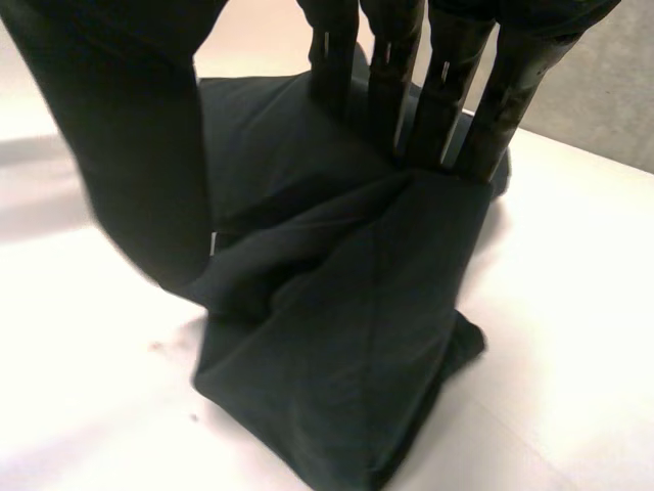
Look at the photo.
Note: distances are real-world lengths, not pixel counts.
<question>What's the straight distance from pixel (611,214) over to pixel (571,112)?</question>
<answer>I'd say 22.7 centimetres.</answer>
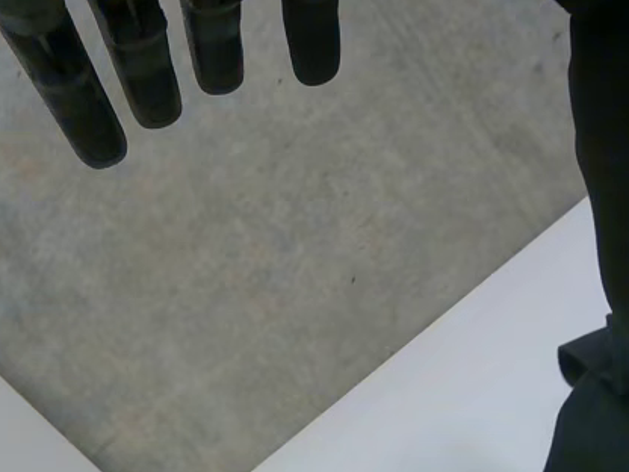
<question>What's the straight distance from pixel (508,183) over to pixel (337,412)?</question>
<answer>I'd say 32.7 centimetres.</answer>
